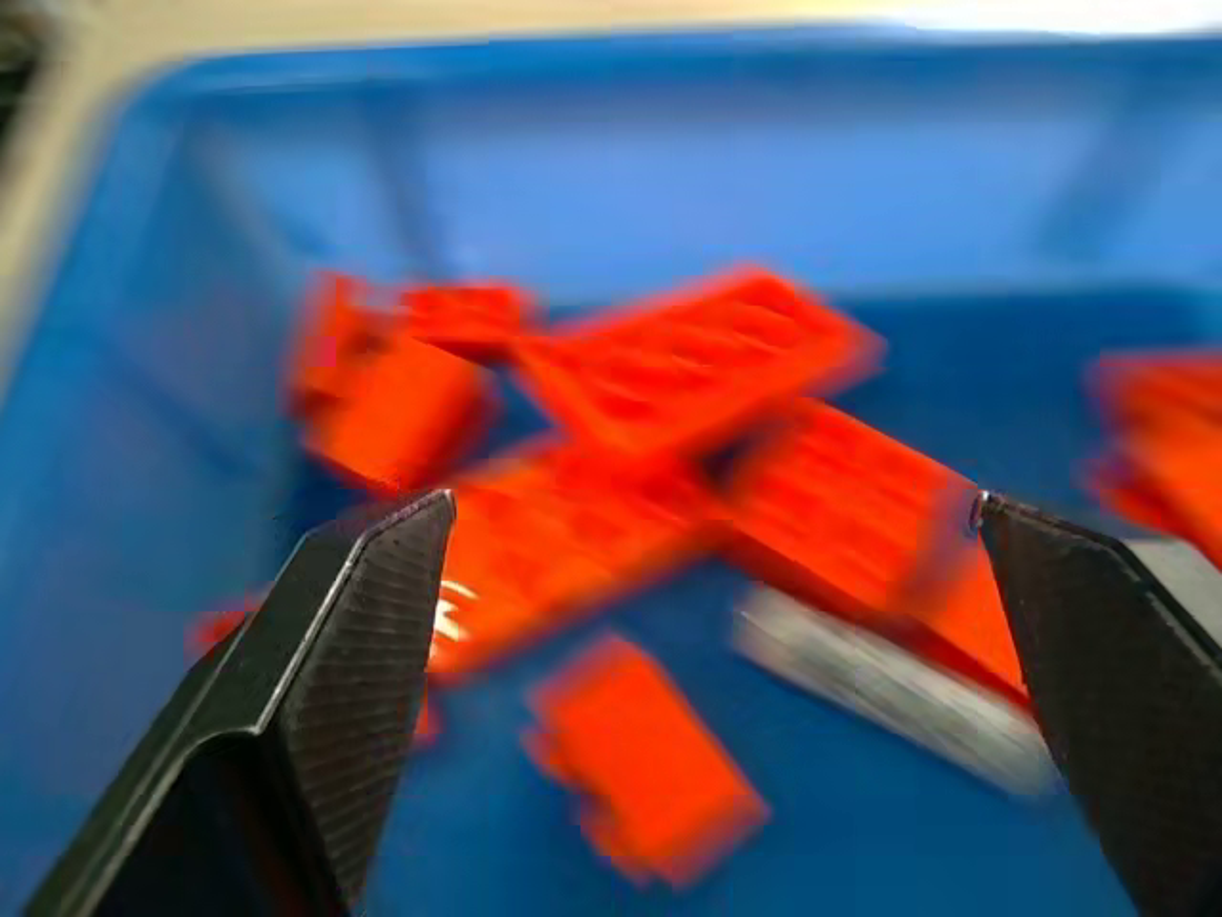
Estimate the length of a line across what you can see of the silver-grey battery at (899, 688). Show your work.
Physical size ≈ 1.4 cm
Edge pixels: (881, 724), (916, 656)
Size in the image = √((916 - 881)² + (724 - 656)²) = 76 px
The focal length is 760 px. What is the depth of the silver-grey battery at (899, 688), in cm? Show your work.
Depth = focal length · physical size / size in the image = 760 · 1.4 / 76 = 14.0 cm
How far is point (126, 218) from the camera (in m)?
0.136
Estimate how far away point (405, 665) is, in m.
0.080
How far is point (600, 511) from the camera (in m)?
0.148
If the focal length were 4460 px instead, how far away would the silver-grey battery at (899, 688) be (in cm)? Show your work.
Depth = focal length · physical size / size in the image = 4460 · 1.4 / 76 = 82.2 cm
